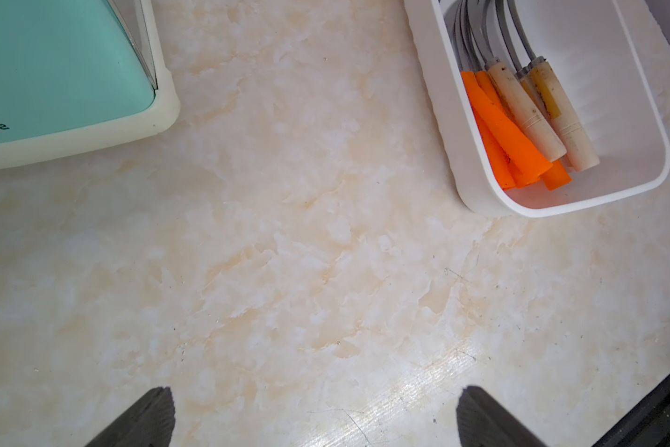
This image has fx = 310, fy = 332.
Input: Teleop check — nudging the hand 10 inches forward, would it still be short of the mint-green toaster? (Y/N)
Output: N.
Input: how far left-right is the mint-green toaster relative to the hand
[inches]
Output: Around 7.3 inches left.
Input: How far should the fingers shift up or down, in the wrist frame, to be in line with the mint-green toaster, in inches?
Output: I'd say 3.3 inches up.
